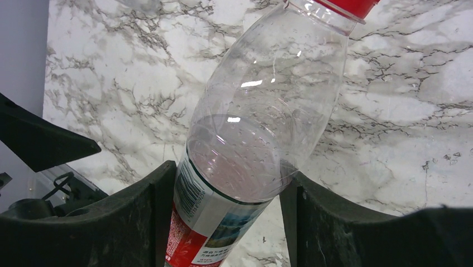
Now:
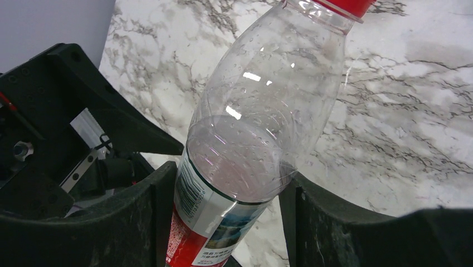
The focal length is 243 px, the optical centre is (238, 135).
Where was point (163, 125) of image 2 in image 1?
[117, 154]
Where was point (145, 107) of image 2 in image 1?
[97, 141]
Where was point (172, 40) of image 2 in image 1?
[109, 69]
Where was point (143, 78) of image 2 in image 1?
[89, 112]
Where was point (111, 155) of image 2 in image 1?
[71, 199]
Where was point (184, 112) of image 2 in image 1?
[136, 136]
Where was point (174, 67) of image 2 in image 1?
[116, 94]
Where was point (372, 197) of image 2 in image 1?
[323, 174]
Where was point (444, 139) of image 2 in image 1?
[368, 104]
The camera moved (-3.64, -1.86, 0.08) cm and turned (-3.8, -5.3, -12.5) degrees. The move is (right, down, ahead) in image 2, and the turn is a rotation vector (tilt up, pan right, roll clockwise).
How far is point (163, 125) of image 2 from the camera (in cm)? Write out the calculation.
Match in image 1: (117, 154)
Lens distortion: small
With the camera's turn undone = (117, 154) rotated by (3.8, 5.3, 12.5) degrees = (144, 114)
Shift in x = 144 - 163 = -19 px
Pixels from centre = 144 - 238 = -94 px
Depth = (focal length * move right - pixels from centre * move ahead) / shift = (243 * (-3.64) - (-94) * 0.08) / (-19) = (-884.52 - (-7.52)) / (-19) = -877 / (-19) = 46.2 cm
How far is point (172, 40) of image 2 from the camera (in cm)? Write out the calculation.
Match in image 1: (109, 69)
Lens distortion: small
With the camera's turn undone = (109, 69) rotated by (3.8, 5.3, 12.5) degrees = (152, 31)
Shift in x = 152 - 172 = -20 px
Pixels from centre = 152 - 238 = -86 px
Depth = (focal length * move right - pixels from centre * move ahead) / shift = (243 * (-3.64) - (-86) * 0.08) / (-20) = (-884.52 - (-6.88)) / (-20) = -877.64 / (-20) = 43.9 cm
